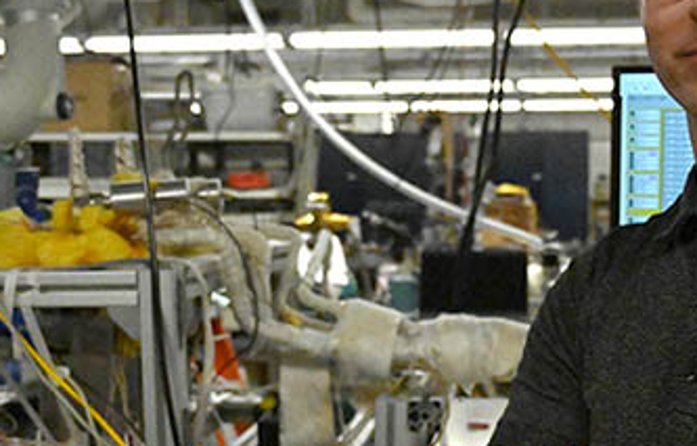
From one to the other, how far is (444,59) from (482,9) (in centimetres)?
119

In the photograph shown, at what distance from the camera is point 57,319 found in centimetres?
183

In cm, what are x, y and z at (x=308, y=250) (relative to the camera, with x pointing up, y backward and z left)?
(-6, -231, 8)

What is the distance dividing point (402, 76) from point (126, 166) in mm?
8150

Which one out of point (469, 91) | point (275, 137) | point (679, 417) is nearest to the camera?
point (679, 417)

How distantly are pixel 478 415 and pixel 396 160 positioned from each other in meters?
3.14

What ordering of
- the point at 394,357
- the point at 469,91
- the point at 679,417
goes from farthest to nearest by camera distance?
the point at 469,91 → the point at 394,357 → the point at 679,417

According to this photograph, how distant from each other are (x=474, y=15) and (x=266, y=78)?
1399mm

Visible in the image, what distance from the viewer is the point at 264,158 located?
19.0 feet

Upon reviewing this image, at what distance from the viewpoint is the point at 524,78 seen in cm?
835

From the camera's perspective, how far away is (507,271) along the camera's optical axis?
229cm

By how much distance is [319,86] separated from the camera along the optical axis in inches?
322

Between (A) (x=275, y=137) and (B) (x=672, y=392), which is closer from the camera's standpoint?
(B) (x=672, y=392)

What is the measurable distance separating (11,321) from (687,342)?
3.07 feet

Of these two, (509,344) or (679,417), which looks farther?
(509,344)

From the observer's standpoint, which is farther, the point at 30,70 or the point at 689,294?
the point at 30,70

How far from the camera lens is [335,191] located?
5.75m

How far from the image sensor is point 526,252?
8.09 feet

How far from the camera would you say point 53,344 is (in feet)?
5.97

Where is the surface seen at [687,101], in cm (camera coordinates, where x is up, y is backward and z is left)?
(10, -94, -29)

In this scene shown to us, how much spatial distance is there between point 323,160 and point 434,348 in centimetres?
403

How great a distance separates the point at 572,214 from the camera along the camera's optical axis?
247 inches

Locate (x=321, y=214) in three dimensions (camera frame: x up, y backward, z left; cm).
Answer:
(2, -300, 7)
